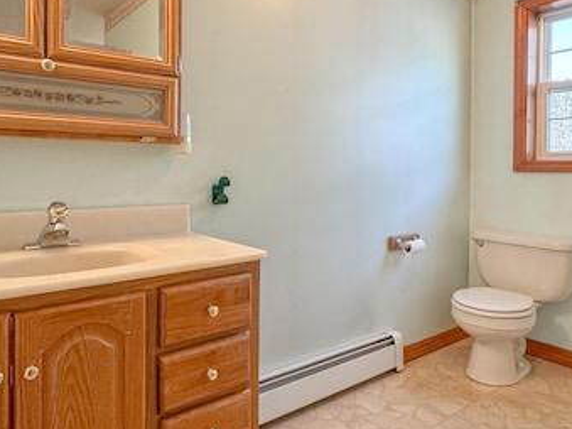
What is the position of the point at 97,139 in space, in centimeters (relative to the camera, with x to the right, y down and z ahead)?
(-65, -26, 143)

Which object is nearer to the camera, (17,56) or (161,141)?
(17,56)

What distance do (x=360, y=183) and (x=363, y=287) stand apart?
0.55 m

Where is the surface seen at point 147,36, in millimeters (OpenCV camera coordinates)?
(-491, -633, 1450)

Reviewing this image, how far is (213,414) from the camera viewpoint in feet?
4.15

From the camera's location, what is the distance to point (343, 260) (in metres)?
2.23

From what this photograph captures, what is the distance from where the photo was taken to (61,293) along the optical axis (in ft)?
3.19

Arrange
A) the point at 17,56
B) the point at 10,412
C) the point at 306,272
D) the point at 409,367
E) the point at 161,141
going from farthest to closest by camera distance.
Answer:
the point at 409,367 > the point at 306,272 > the point at 161,141 > the point at 17,56 > the point at 10,412

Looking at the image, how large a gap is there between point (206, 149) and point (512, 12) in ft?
7.10

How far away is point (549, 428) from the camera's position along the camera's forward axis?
6.54ft

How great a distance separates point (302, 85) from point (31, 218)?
1257 millimetres

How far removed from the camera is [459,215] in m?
2.88

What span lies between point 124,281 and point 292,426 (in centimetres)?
123

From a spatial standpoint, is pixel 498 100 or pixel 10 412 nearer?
pixel 10 412

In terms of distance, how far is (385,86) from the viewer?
7.72 ft

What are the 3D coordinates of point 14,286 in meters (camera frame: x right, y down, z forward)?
(-0.58, 0.15, 0.91)

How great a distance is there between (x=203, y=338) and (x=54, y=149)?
784 millimetres

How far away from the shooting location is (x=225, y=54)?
1711mm

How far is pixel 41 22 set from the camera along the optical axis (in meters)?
1.23

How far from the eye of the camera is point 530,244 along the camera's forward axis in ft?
8.16

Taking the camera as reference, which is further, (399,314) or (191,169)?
(399,314)

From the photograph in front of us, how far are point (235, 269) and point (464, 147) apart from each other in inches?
85.2

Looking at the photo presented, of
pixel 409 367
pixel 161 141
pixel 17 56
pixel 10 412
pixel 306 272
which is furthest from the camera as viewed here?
pixel 409 367
